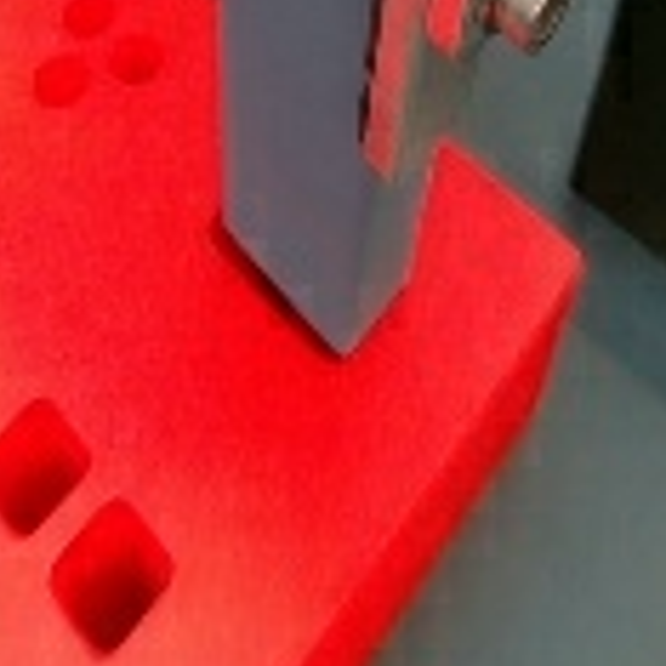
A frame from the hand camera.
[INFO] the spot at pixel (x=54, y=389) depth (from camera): 0.19 meters
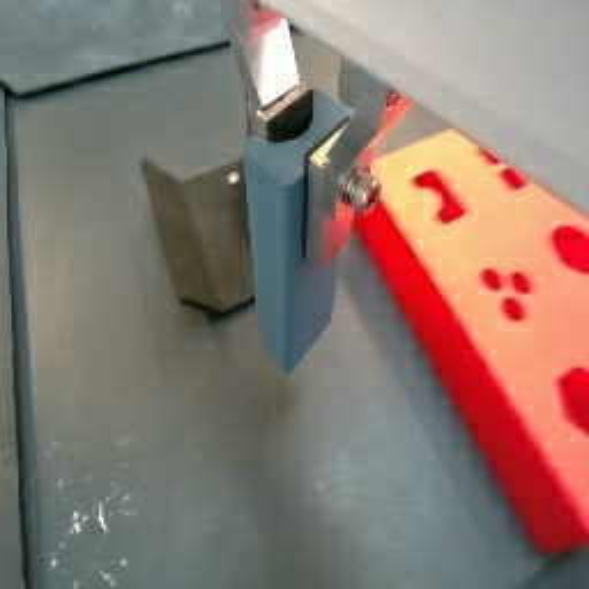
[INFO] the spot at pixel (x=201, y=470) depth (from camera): 0.24 meters
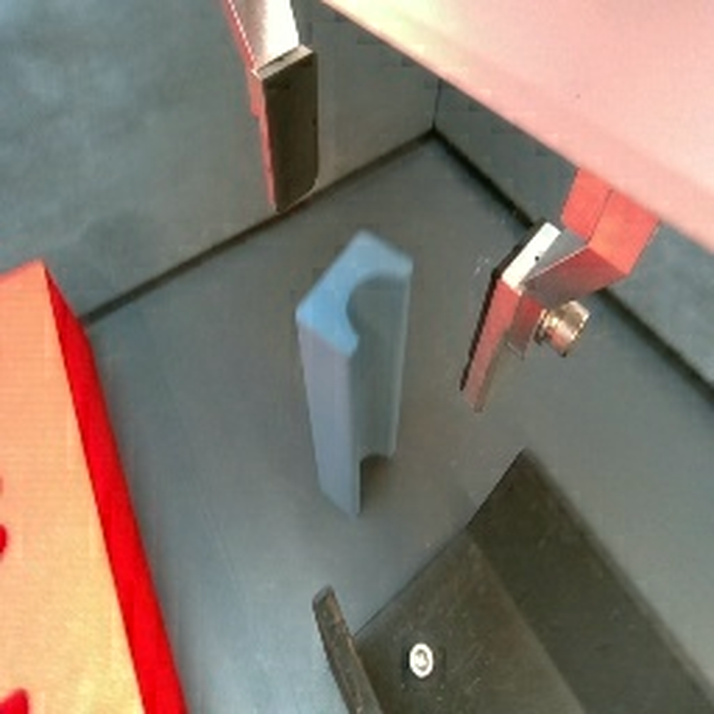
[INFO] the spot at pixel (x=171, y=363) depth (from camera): 0.26 meters
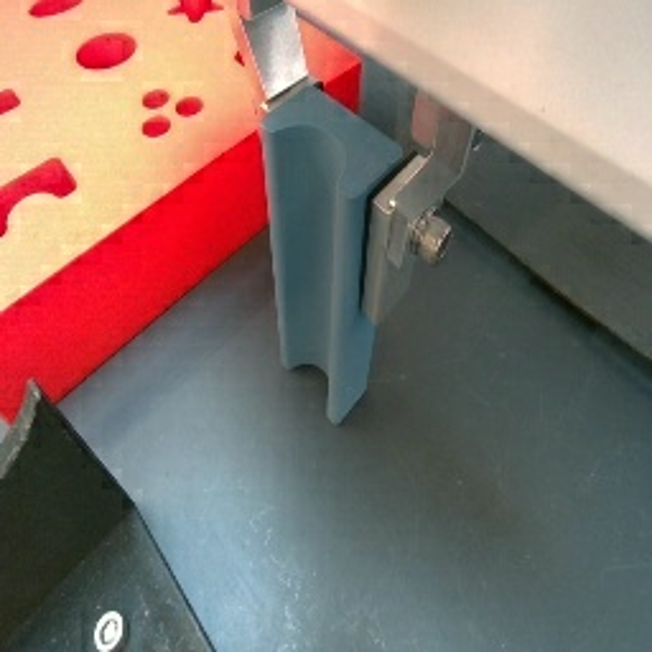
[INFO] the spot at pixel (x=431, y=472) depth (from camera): 0.17 meters
